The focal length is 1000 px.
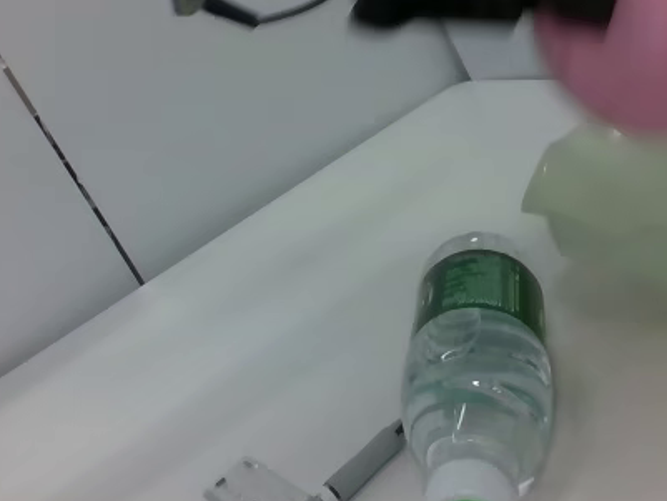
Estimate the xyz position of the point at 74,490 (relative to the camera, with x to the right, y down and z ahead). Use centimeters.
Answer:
(-14.7, 13.5, 58.0)

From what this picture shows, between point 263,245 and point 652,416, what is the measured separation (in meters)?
0.45

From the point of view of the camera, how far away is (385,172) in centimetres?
81.8

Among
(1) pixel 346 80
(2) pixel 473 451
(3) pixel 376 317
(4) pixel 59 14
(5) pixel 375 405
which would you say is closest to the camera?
(2) pixel 473 451

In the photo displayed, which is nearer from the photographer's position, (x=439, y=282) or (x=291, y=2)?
(x=439, y=282)

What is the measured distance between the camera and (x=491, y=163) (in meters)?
0.72

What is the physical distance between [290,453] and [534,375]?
0.16 meters

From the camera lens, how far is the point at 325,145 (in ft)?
3.03

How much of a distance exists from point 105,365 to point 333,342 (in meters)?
0.22

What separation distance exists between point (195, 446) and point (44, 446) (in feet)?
0.50

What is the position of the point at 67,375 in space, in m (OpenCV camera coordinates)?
(-0.197, 0.092, 0.752)

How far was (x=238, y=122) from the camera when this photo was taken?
0.89 meters

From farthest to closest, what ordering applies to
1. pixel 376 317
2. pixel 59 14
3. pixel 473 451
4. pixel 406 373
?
pixel 59 14
pixel 376 317
pixel 406 373
pixel 473 451

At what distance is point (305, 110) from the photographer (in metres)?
0.91

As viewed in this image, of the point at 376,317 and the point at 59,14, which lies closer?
the point at 376,317

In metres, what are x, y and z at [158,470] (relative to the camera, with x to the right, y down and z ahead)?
(-0.094, 0.118, 0.551)

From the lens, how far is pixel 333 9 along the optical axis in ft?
2.94

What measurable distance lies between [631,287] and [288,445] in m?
0.18

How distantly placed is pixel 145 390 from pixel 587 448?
13.35 inches

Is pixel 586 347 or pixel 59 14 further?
pixel 59 14

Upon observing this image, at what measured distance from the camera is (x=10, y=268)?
835 mm

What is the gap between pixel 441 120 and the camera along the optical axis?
868mm

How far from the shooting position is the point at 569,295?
505 mm
